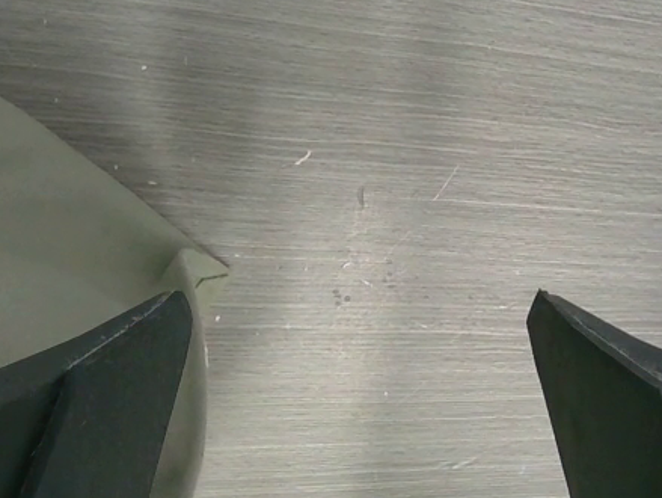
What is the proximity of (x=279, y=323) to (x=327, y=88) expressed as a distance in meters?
0.149

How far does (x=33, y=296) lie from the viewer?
335 mm

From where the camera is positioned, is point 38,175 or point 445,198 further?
point 445,198

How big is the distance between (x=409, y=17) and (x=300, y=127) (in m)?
0.092

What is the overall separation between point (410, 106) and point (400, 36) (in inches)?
1.63

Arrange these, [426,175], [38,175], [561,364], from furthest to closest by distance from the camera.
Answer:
1. [426,175]
2. [38,175]
3. [561,364]

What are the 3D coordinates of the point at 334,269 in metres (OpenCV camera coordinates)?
(0.003, 0.013, 0.378)

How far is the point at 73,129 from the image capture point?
0.333 m

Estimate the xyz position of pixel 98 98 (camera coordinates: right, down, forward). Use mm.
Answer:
(-128, -83, 331)

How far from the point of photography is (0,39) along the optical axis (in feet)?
1.039

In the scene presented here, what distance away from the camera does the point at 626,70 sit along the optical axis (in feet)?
1.239

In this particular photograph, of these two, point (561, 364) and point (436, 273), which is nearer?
point (561, 364)

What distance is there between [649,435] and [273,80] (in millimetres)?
299

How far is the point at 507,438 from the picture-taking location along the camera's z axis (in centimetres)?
43.2

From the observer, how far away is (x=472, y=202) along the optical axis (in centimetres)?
38.3

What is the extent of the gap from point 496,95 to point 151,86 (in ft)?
0.683

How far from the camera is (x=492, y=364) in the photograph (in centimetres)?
41.5

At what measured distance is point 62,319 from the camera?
341 mm

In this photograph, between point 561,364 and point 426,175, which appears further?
point 426,175

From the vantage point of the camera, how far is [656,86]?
1.259ft

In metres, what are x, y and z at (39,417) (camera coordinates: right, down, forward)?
(-0.042, 0.024, 0.089)

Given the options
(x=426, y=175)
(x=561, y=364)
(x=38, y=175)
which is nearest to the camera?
(x=561, y=364)

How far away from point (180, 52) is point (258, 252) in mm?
124
